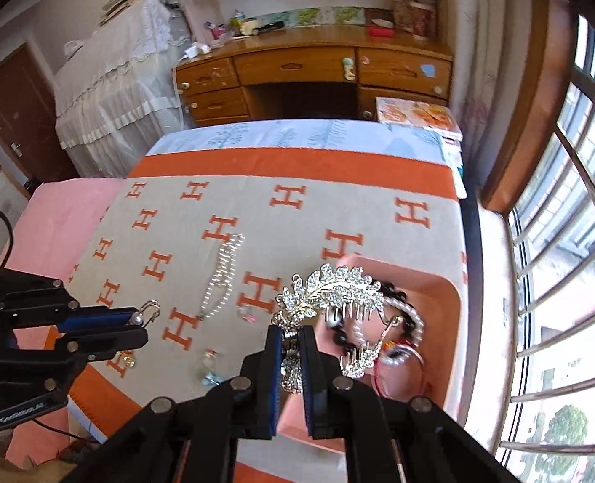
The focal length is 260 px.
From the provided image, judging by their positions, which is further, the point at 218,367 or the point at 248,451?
the point at 218,367

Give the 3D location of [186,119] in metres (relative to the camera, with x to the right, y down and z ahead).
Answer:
(-0.600, -0.689, 1.213)

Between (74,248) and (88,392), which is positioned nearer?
(88,392)

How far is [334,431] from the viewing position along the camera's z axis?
6.2 centimetres

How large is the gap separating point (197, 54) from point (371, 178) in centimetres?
115.7

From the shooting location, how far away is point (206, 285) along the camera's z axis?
0.31 meters

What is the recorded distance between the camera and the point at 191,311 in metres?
0.29

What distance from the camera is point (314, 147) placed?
16.86 inches

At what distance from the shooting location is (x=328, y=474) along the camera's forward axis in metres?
0.17

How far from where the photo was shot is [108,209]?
0.46m

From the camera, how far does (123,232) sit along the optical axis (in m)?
0.40

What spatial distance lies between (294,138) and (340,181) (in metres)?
0.15

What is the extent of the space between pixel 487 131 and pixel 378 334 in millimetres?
897

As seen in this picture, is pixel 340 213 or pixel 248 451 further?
pixel 340 213

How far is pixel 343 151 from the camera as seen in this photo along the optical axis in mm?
408

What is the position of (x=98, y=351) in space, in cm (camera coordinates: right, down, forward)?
(-11.1, 5.9, 10.2)

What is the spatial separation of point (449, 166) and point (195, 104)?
1184mm

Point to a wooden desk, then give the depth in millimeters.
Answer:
(313,81), 859 millimeters

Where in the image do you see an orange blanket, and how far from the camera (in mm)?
[289, 165], 408 mm
